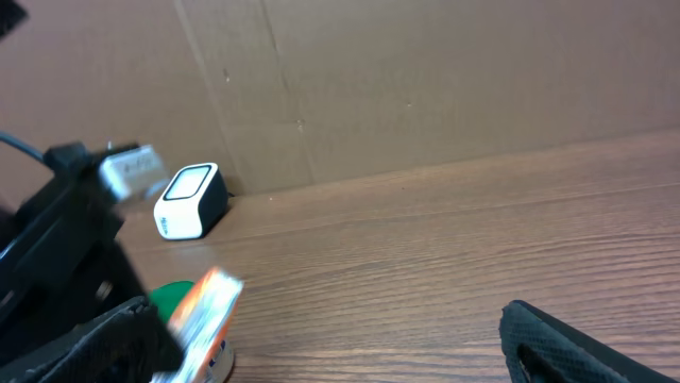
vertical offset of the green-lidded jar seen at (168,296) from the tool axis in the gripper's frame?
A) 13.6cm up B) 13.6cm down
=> B
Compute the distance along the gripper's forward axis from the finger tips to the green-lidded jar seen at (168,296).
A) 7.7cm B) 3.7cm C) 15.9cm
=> C
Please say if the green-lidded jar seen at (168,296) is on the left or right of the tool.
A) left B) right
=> A
